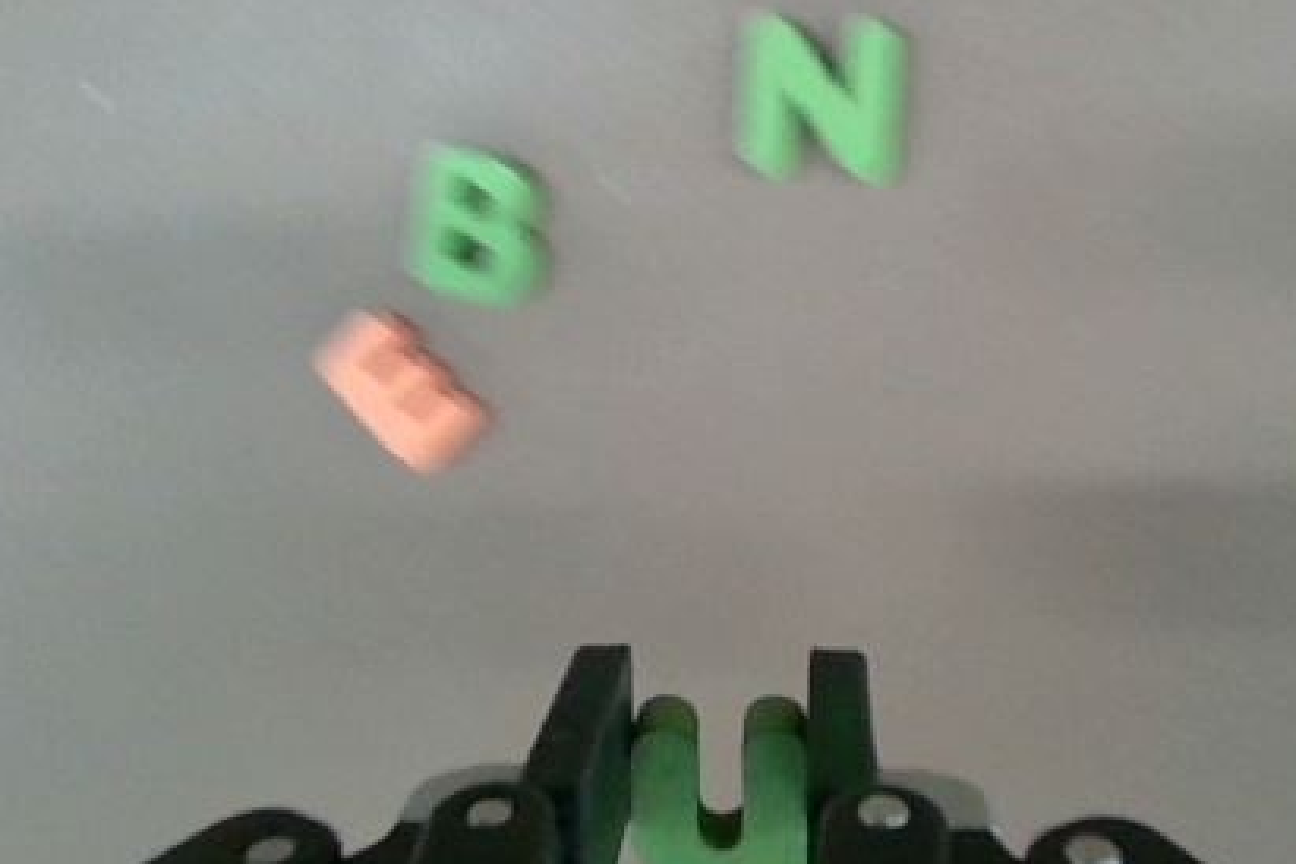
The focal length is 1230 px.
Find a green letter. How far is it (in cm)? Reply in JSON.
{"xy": [793, 99], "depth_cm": 24.9}
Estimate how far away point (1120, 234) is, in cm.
25.1
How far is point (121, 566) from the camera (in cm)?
30.2
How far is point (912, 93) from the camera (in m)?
0.253
